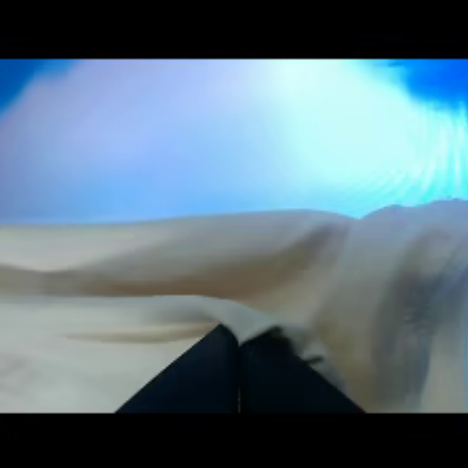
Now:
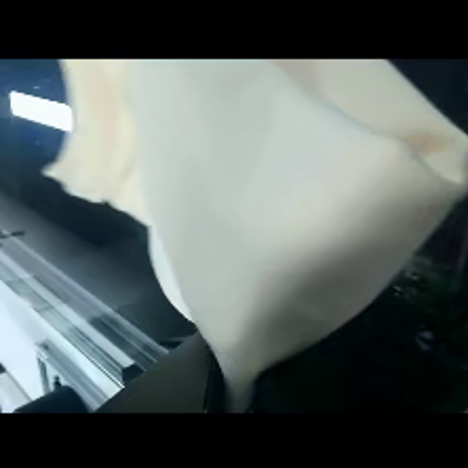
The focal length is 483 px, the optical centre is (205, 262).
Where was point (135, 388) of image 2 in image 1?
on the gripper
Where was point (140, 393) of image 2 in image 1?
on the gripper
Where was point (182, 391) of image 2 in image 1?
on the gripper
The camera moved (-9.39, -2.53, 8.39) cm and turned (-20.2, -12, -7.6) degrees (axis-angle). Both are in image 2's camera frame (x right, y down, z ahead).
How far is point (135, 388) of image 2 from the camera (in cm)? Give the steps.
Match in image 1: it moves with the camera, so can't triangulate
Depth by eye ~ 11.2 cm
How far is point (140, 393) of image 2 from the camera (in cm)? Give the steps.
Match in image 1: it moves with the camera, so can't triangulate
Depth by eye ~ 10.8 cm
